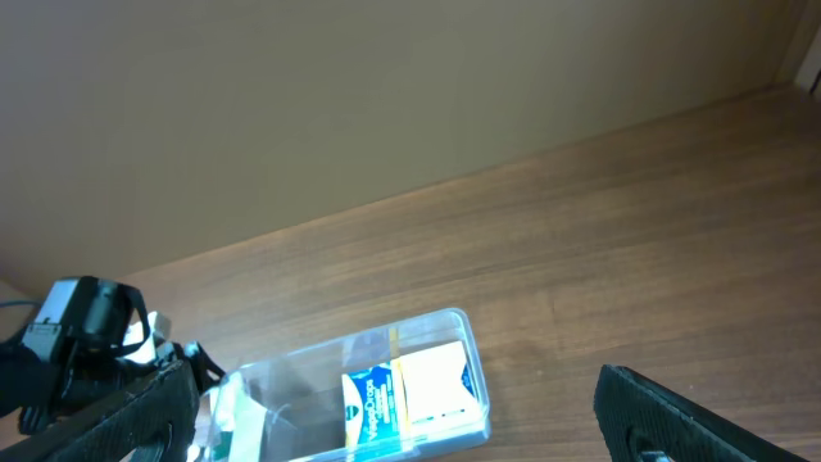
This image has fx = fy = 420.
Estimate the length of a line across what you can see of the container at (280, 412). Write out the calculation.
Real span ≈ 31.7 cm
Edge pixels: (209, 440), (481, 372)
Span in the image = √((481 − 209)² + (440 − 372)²) = 280 px
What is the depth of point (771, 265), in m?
0.493
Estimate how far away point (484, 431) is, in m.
0.443
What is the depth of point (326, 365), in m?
0.549
